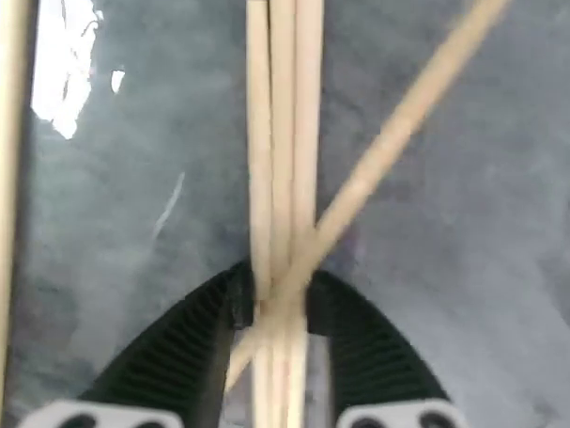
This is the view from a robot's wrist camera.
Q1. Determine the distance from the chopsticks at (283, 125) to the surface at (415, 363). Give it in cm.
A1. 6.6 centimeters

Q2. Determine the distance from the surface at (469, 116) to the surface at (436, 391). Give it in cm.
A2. 6.7 centimeters

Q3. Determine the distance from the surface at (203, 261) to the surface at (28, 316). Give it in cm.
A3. 6.0 centimeters

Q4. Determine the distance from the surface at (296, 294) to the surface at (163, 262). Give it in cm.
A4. 4.1 centimeters

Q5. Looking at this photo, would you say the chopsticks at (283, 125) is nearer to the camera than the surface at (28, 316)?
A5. yes

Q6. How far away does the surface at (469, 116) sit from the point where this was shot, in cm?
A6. 10.7 centimeters

